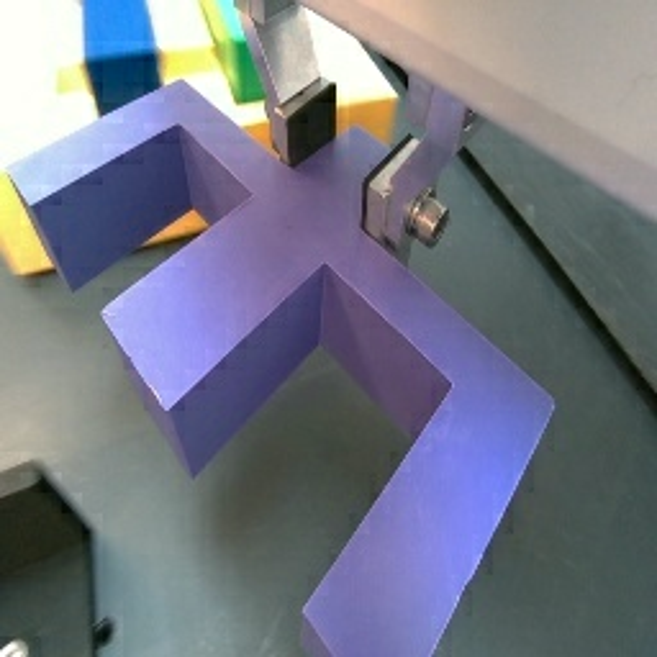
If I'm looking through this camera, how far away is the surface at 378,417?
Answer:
19.9 cm
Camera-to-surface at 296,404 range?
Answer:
19.9 cm
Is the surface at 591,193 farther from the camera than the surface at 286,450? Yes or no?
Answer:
yes
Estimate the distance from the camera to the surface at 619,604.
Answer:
16.4 cm
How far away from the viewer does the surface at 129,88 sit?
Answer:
20.4 cm
